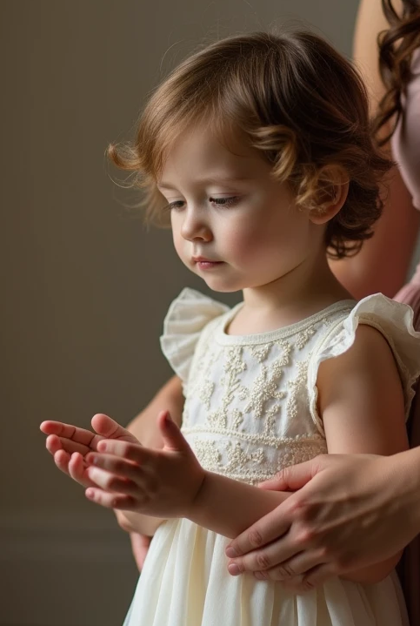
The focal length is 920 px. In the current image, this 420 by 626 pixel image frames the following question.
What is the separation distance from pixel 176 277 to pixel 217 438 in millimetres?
1082

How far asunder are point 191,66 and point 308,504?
0.54 meters

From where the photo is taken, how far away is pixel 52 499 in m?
2.30

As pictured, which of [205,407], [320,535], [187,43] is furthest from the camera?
[187,43]

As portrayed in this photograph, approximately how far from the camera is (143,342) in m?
2.21

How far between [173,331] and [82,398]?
92cm

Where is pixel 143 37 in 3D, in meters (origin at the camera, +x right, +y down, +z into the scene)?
(-0.15, -0.62, 2.06)

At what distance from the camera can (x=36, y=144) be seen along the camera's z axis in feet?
6.99

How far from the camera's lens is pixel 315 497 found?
3.16 feet

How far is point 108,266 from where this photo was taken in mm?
2188

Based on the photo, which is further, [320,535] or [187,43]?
[187,43]

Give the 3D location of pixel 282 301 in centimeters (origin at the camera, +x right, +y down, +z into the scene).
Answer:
(9, -1, 117)

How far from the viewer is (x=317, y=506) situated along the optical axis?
3.17 feet

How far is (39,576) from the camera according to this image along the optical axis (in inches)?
91.3

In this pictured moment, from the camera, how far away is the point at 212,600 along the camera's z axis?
105 cm

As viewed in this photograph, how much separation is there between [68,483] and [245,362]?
1.25 metres

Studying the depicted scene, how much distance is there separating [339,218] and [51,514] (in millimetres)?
1389

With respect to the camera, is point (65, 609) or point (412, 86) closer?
point (412, 86)

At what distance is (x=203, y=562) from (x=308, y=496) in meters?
0.21

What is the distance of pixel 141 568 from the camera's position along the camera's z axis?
125 cm

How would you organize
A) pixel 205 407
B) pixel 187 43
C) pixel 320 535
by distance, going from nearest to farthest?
1. pixel 320 535
2. pixel 205 407
3. pixel 187 43

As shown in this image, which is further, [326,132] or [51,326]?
[51,326]

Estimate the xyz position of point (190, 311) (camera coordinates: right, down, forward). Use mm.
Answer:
(-30, -3, 1380)
